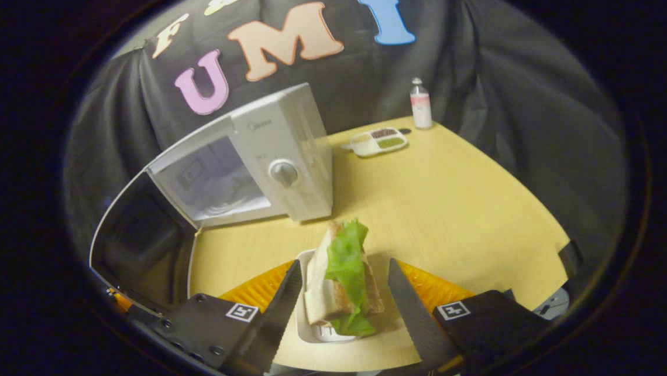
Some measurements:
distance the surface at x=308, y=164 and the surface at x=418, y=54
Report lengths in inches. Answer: Approx. 26.7 inches.
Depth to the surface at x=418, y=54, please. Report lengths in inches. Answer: Approx. 19.2 inches.
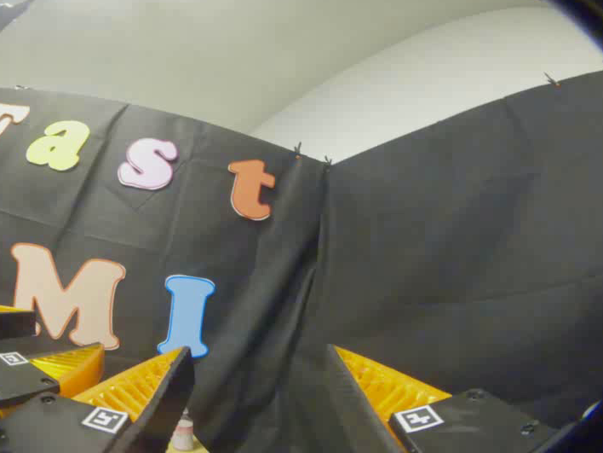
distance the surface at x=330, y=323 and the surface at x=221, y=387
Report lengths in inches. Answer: Approx. 18.3 inches.
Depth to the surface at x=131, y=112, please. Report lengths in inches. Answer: Approx. 34.0 inches.
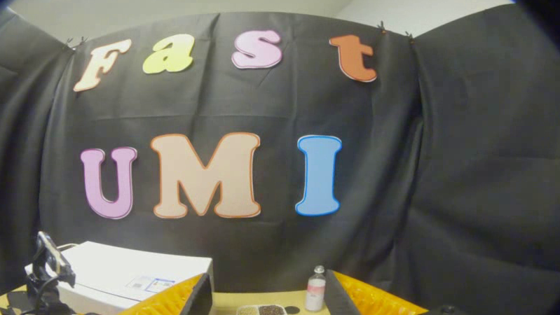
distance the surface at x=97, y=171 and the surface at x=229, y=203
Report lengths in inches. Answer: Approx. 22.0 inches.
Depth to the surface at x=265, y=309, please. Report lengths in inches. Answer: Approx. 22.5 inches.
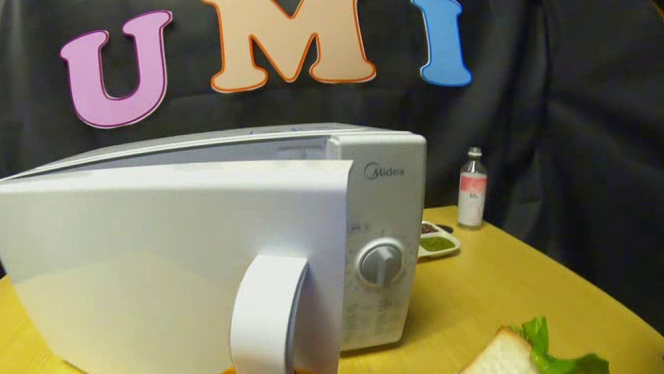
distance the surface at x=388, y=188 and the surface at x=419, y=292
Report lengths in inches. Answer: Approx. 10.3 inches.
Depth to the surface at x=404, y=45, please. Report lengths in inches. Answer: Approx. 26.8 inches.
